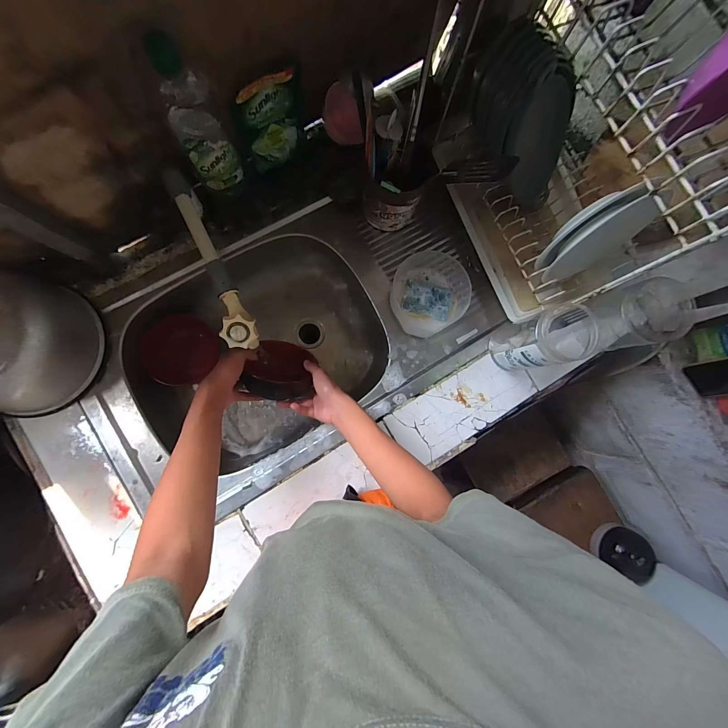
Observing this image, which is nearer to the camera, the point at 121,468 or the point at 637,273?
the point at 637,273

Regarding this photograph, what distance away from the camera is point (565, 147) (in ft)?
2.037

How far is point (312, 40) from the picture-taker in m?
0.468

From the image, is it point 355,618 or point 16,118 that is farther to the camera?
point 16,118

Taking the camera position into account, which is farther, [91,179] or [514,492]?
[514,492]

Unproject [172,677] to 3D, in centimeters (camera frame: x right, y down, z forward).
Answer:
(-12.2, 19.8, 19.9)

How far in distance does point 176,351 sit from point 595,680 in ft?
2.404

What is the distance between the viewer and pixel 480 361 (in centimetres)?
61.9

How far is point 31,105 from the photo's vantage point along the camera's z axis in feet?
1.141

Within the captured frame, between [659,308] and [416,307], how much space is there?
47.4cm

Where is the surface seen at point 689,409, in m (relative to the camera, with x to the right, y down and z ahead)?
(0.714, 0.099, 0.687)

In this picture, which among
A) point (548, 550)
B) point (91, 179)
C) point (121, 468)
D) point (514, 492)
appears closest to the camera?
point (548, 550)

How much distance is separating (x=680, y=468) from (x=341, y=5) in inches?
46.32

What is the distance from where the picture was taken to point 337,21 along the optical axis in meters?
0.467

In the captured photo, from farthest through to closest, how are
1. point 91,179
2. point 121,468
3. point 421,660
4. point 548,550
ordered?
point 121,468, point 91,179, point 548,550, point 421,660

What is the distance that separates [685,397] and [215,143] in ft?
3.368

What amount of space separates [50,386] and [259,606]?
529 mm

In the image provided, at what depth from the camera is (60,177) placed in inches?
17.24

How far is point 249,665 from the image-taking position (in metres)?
0.173

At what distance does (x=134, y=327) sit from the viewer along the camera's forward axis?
0.594 meters

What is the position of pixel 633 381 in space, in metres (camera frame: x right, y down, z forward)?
(0.664, 0.044, 0.773)

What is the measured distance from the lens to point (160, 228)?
1.996ft

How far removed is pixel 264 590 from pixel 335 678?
0.109m
